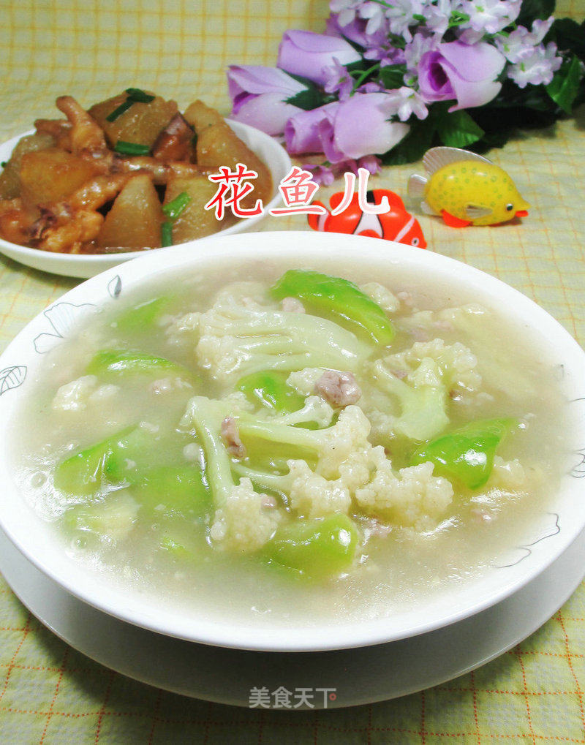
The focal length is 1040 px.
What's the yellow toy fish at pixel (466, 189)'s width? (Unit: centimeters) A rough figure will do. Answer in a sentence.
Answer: It measures about 4cm.
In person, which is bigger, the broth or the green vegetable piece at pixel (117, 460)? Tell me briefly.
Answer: Looks like the broth.
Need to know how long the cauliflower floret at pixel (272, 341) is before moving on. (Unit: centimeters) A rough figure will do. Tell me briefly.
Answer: Around 6cm long.
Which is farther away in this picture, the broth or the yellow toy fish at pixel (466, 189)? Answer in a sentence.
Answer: I think the yellow toy fish.
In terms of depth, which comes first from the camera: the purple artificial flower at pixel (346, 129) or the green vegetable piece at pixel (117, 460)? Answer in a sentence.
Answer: The green vegetable piece sits closer.
